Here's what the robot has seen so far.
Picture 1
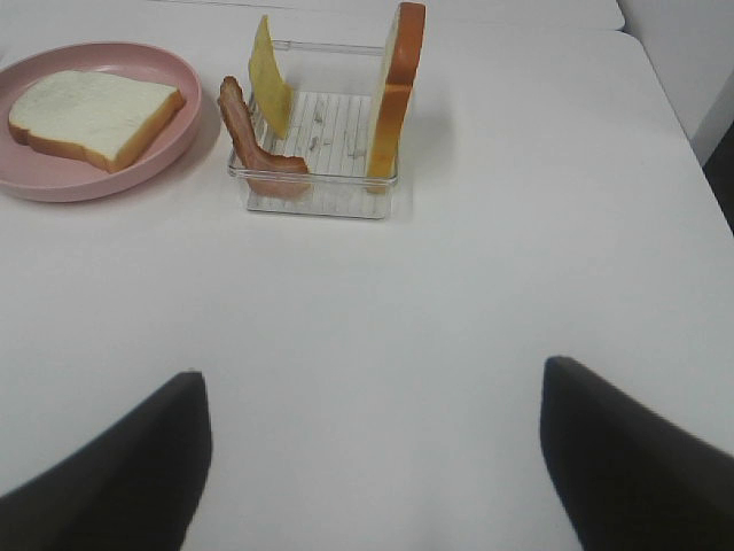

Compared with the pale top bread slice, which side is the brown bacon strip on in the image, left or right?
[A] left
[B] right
[B]
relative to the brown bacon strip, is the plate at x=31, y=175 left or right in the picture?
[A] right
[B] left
[B]
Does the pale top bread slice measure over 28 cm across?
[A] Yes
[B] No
[B]
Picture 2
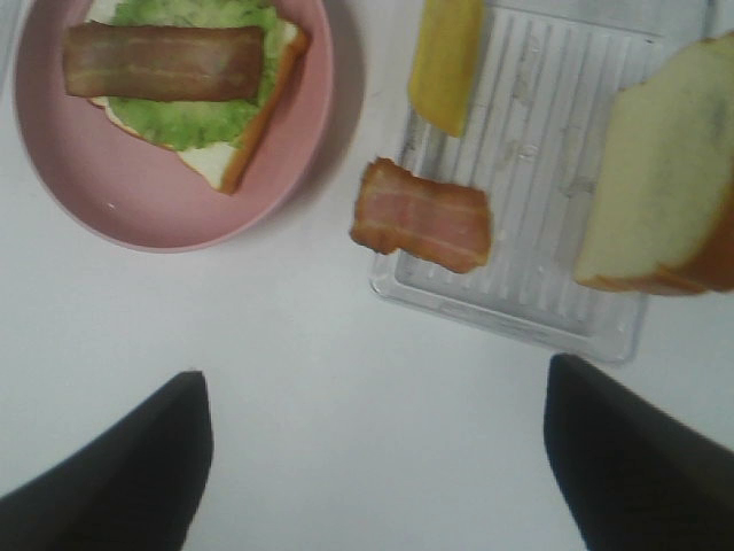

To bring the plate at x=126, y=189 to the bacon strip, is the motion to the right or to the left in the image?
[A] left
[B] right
[B]
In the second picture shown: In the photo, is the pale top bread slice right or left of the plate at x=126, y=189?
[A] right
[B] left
[A]
